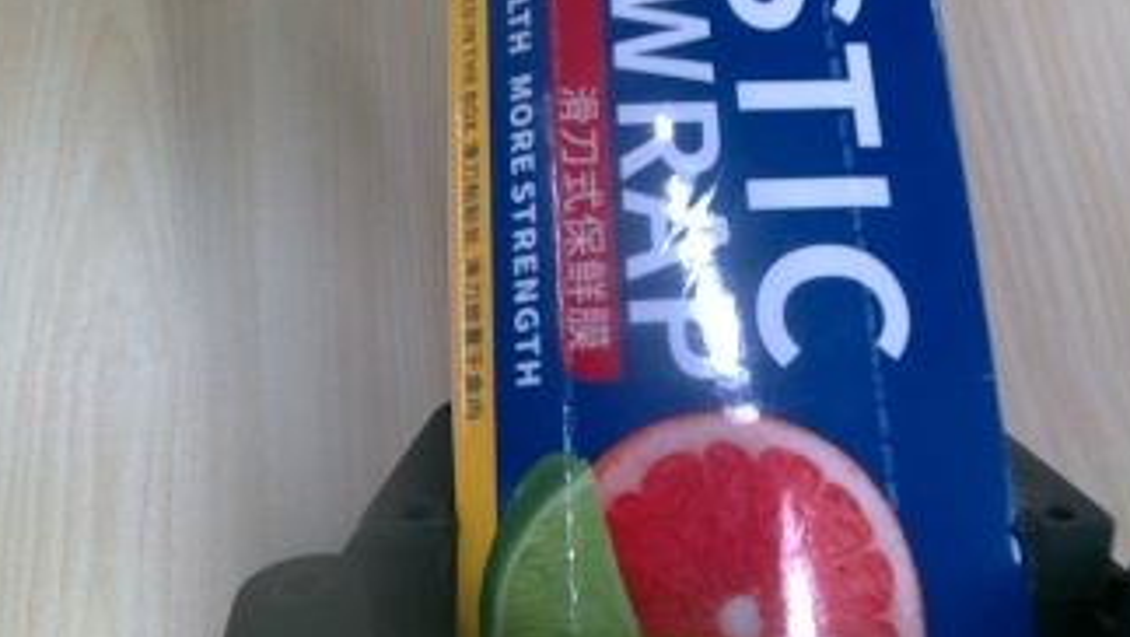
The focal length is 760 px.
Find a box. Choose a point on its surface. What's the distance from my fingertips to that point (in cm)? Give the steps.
Where the fingertips would meet: pixel (692, 442), depth ≈ 11.2 cm
Box: pixel (750, 635), depth ≈ 5.7 cm
Ahead = object depth - fingertip depth = 5.7 - 11.2 = -5.5 cm
Right of the fingertips ≈ 0.0 cm
Down from the fingertips ≈ 1.1 cm
Straight-line distance = √(ahead² + right² + down²) = √((-5.5)² + 0.0² + 1.1²) = 5.6 cm
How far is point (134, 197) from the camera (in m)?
0.191
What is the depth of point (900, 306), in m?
0.062
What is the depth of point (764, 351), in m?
0.061
